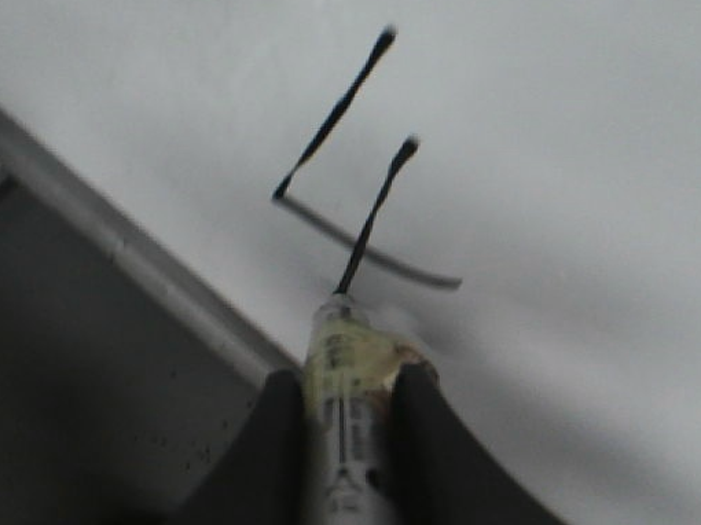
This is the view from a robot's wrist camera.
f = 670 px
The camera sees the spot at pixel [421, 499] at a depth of 8.1 cm.
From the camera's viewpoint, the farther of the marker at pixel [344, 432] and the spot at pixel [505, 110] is the spot at pixel [505, 110].
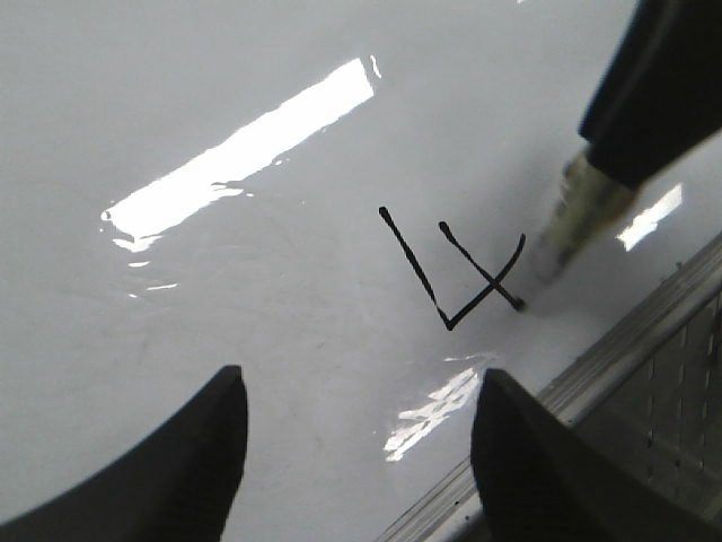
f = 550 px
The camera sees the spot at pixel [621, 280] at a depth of 26.9 cm.
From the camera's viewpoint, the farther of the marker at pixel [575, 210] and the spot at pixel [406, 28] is the spot at pixel [406, 28].
